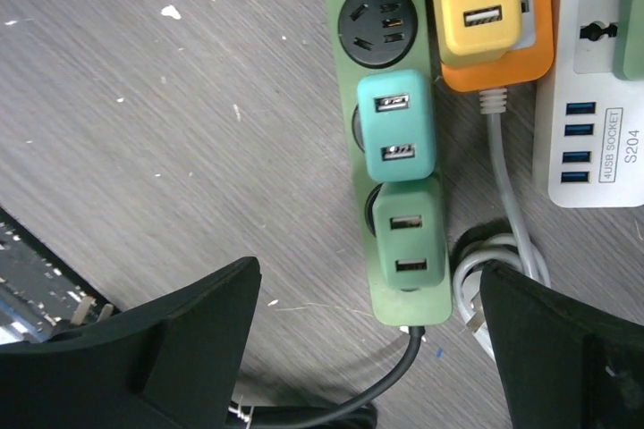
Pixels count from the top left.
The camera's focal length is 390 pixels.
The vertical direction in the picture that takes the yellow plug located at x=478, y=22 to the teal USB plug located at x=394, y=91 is down.
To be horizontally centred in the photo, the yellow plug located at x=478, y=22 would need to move left.
